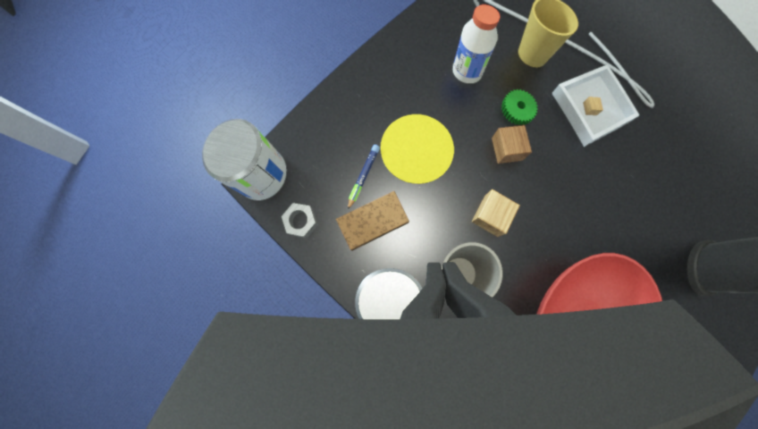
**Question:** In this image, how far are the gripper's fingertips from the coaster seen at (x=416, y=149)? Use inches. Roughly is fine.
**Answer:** 14 in

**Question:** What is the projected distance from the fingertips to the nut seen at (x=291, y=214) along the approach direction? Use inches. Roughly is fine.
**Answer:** 12 in

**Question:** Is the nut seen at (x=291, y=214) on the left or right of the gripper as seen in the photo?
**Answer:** left

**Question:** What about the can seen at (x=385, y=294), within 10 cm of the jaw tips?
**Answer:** no

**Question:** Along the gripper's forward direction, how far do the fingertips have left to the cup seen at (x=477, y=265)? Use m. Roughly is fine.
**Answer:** 0.27 m

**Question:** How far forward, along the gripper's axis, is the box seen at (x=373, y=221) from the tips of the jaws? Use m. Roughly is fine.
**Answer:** 0.29 m

